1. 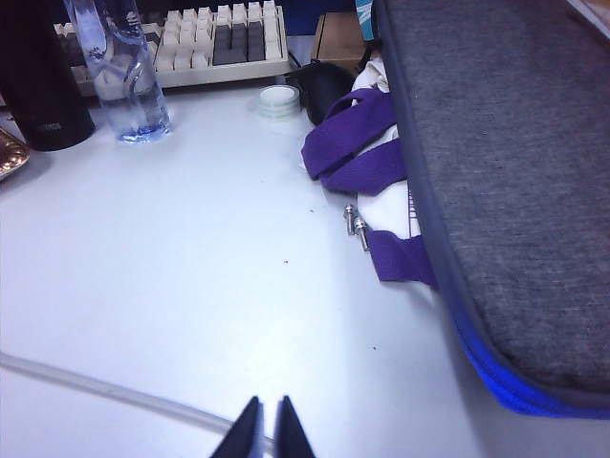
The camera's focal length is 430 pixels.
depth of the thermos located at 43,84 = 39.2 centimeters
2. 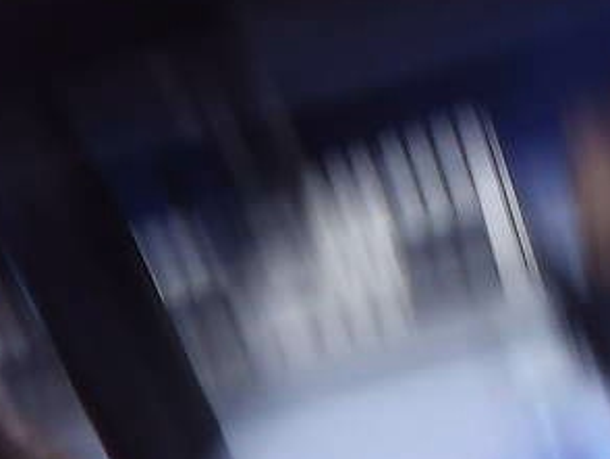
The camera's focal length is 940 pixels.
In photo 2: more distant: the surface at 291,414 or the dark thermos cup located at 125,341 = the surface at 291,414
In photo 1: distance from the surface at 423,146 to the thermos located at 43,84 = 34.0 centimeters
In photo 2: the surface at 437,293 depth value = 60.4 centimeters
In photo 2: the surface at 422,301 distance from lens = 60.2 centimeters
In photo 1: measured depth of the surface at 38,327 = 26.7 centimeters
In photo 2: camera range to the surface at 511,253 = 60.4 centimeters
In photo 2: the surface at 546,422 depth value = 52.6 centimeters
